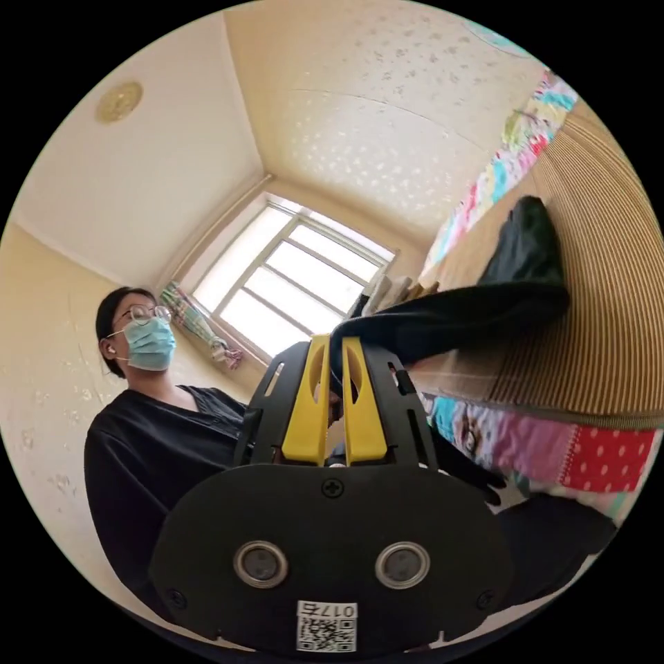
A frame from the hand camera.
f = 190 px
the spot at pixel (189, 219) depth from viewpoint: 1687 millimetres
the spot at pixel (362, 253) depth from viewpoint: 2133 millimetres
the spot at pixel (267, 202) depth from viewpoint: 2288 millimetres
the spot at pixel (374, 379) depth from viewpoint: 84 millimetres
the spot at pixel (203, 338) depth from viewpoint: 1848 millimetres
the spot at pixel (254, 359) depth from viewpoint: 1943 millimetres
